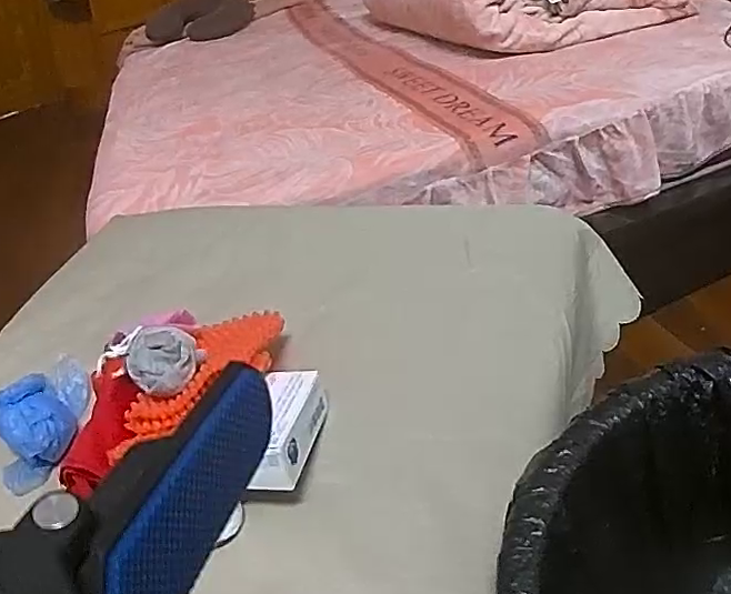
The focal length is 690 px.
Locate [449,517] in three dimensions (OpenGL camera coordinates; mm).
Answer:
(44, -132, -391)

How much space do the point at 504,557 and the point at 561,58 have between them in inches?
44.15

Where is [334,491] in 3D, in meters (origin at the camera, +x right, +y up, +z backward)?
(-0.024, -0.124, -0.427)

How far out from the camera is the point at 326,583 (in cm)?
37.0

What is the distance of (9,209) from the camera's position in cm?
239.1

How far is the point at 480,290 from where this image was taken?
57.3cm

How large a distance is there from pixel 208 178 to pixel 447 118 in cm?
39.7

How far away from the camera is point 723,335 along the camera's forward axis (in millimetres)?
1139

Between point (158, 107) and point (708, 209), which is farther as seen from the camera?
point (158, 107)

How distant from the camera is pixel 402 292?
593mm

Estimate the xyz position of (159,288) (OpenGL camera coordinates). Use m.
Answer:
(-0.211, 0.003, -0.674)

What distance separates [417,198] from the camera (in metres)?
0.994

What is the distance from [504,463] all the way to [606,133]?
2.571 feet

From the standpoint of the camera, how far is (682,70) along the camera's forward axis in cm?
110.7

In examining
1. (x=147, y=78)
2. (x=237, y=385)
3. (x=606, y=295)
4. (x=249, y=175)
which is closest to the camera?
(x=237, y=385)

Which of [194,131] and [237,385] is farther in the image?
[194,131]

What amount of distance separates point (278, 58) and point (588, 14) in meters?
0.735

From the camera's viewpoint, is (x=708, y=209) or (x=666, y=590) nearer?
(x=666, y=590)

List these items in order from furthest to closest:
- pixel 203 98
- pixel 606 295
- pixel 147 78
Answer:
pixel 147 78, pixel 203 98, pixel 606 295

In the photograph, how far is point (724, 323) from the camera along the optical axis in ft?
3.811

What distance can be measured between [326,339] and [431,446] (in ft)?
0.497

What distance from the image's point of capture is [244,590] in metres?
0.375

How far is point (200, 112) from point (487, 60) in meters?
0.583
